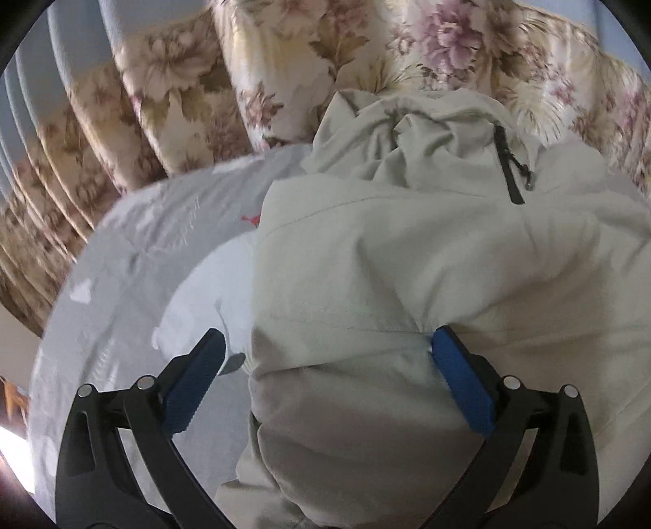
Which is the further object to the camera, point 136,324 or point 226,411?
point 136,324

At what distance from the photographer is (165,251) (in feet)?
0.67

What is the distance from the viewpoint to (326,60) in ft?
0.81

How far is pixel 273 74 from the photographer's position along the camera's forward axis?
22.5 centimetres

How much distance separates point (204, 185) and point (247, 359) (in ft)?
0.76

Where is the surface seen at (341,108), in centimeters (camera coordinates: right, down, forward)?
(1.7, -15.0, 21.3)

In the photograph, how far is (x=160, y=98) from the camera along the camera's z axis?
0.811 ft

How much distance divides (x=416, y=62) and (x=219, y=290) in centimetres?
37.6

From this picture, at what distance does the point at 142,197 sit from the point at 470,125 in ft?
1.41

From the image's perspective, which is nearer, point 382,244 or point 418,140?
point 382,244

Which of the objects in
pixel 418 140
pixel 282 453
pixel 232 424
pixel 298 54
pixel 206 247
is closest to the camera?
pixel 282 453

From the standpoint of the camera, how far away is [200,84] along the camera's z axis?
0.29 metres

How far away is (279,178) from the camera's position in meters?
0.24

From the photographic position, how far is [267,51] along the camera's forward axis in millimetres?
201

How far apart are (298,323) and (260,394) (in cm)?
3.7

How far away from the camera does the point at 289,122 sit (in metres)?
0.28

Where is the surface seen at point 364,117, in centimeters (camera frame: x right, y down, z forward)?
(3.6, -12.8, 19.4)
